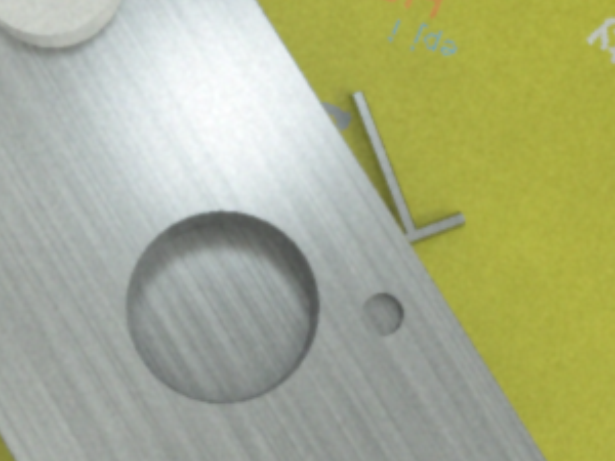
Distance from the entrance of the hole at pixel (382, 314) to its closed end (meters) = 0.006
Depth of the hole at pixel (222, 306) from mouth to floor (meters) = 0.022
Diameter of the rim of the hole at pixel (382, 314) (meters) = 0.009
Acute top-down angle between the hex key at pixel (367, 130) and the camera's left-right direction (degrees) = 69
